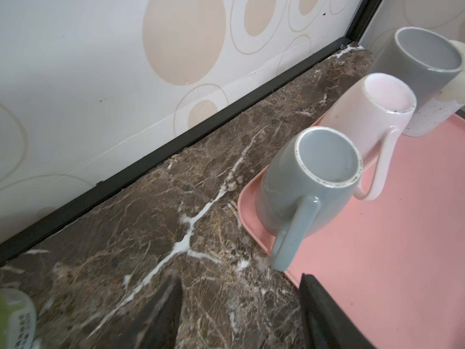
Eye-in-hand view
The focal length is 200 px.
1. In a 180-degree rotated copy of this photo, is the gripper to the left of the grey mug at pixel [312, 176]?
No
2. If a pan meant to centre the grey mug went the right way but far too far, which edge of the view would the grey mug drift toward, right or left?
Left
